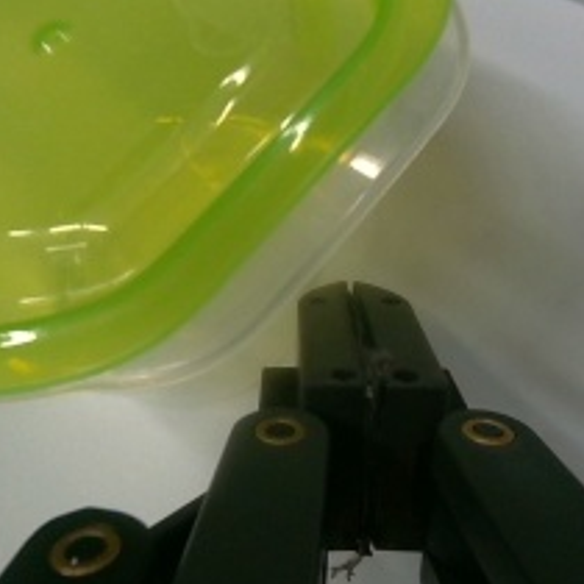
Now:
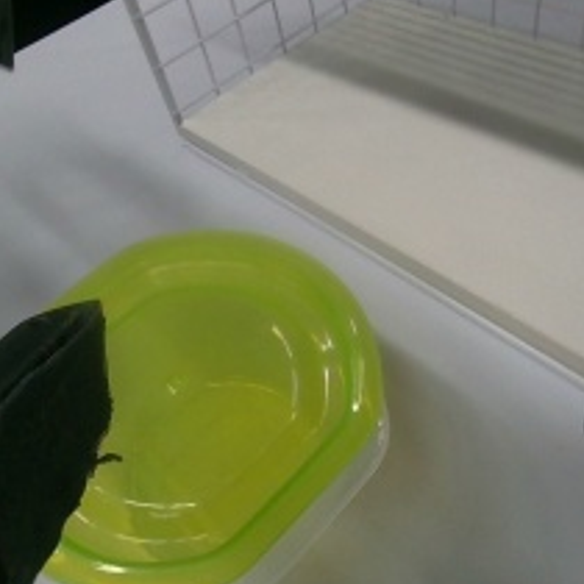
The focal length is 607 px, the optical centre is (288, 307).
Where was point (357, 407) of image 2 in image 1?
[403, 3]
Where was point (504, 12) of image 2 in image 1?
out of view
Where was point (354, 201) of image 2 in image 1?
out of view
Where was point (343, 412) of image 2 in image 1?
[375, 17]
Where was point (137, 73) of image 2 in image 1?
out of view
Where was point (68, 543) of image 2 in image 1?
out of view
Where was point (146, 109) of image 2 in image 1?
out of view
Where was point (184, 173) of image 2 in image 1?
out of view
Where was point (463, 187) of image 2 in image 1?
out of view
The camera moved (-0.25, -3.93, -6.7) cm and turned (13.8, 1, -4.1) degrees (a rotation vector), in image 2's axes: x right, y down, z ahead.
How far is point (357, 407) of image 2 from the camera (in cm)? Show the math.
Match in image 1: (403, 3)
Lens distortion: small
With the camera's turn undone = (403, 3) rotated by (-13.8, -1, 4.1) degrees = (398, 177)
Disparity in y = 177 − 407 = -230 px
Pixels from centre = 177 − 307 = -130 px
Depth = (focal length × move down − pixels from centre × move ahead) ÷ disparity = (607 × (-3.93) − (-130) × (-6.7)) ÷ (-230) = (-2385.51 − 871) ÷ (-230) = -3256.51 ÷ (-230) = 14.2 cm
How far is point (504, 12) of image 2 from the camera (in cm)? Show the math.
Match in image 1: out of view, so can't triangulate
Depth by eye ≈ 33.2 cm
